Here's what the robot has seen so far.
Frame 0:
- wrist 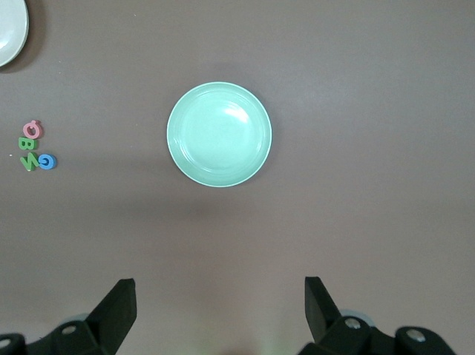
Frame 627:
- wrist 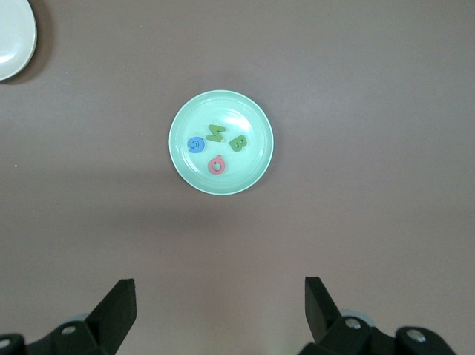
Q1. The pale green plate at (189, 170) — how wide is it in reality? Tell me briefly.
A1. 7.9 inches

